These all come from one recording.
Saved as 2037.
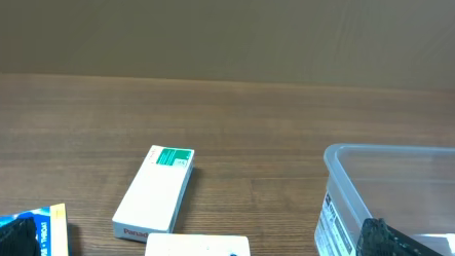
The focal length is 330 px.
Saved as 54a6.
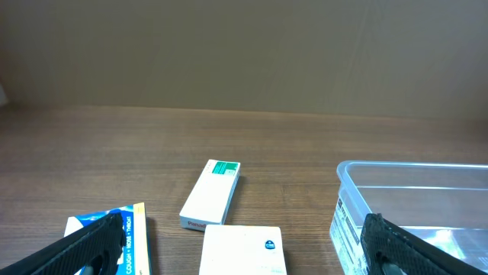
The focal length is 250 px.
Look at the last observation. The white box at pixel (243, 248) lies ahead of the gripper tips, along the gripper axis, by 9.7 centimetres.
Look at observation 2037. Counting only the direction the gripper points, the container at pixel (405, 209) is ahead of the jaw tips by 16.6 centimetres.
